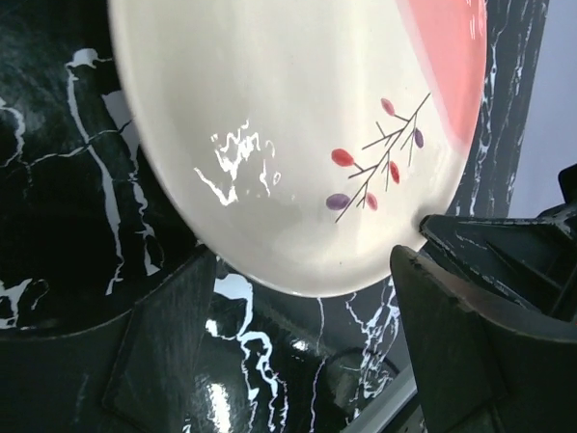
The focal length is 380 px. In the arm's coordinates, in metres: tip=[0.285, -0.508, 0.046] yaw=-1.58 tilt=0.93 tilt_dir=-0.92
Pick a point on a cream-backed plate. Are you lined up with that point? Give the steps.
Cream-backed plate: at (305, 102)
Going straight down, the gripper lands at: (276, 240)
Offset right in the picture ≈ 0.022 m
Offset up in the picture ≈ 0.056 m
Picture right, in the arm's axes = (cos(yaw), sin(yaw)) = (cos(-1.58), sin(-1.58)) = (-0.009, -1.000)
Picture up, in the arm's axes = (-sin(yaw), cos(yaw)) = (1.000, -0.009)
Move = offset right × picture right + offset up × picture up = 0.022 × (-0.009, -1.000) + 0.056 × (1.000, -0.009) = (0.056, -0.023) m
New position = tip + move = (0.285, -0.508) + (0.056, -0.023) = (0.341, -0.531) m
Distance to move = √(0.056² + (-0.023)²) = 0.061 m
Lined up (within 0.02 m)? 0.061 ≥ 0.02, so no
